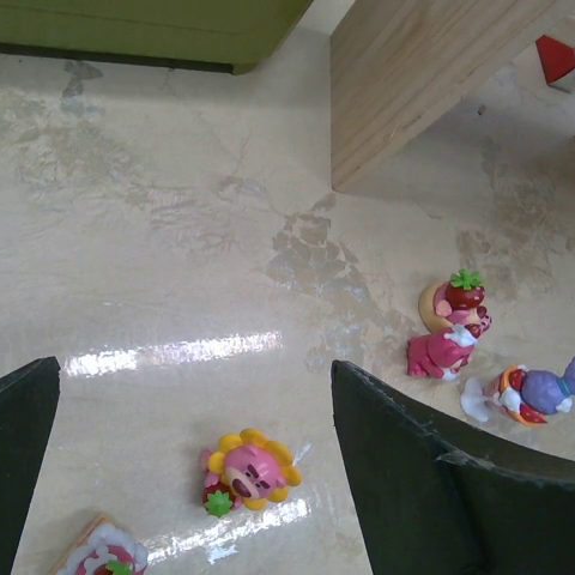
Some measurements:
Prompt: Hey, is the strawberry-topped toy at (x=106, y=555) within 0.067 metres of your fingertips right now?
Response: No.

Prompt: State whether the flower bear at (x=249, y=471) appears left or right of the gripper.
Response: right

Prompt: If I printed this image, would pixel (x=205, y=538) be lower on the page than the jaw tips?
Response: Yes.

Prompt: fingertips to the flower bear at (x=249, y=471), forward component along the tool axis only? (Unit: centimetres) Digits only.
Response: 2.7

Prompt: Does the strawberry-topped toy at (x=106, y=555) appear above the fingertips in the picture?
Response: No.

